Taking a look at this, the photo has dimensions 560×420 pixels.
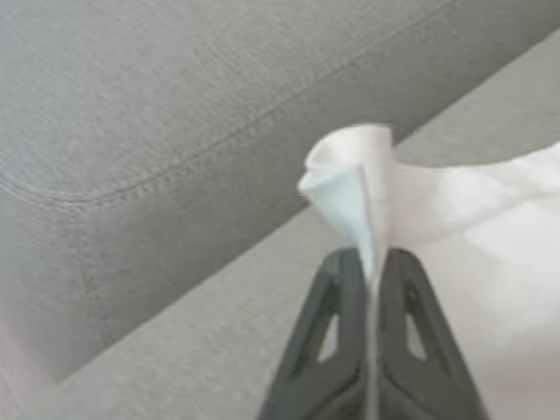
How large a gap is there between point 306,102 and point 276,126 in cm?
2.4

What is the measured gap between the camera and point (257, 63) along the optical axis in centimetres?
41.5

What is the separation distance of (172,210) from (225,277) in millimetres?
98

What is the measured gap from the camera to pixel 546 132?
0.921 feet

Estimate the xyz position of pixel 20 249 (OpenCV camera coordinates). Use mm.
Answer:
(-144, 22, 410)

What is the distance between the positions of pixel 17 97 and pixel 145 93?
86mm

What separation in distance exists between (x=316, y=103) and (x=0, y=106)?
192 millimetres

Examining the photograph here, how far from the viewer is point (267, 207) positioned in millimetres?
401

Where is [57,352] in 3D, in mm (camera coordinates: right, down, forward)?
(-129, 84, 429)

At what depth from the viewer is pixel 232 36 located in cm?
42.8

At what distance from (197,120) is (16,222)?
0.116m

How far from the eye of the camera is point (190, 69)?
0.415m

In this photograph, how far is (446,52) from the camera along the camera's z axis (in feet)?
1.452

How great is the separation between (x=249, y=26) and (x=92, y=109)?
10.5 cm

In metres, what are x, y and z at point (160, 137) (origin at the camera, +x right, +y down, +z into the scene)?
(-0.064, -0.039, 0.391)

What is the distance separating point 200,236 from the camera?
388mm

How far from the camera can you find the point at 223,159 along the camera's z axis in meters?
0.390

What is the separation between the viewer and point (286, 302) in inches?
9.99
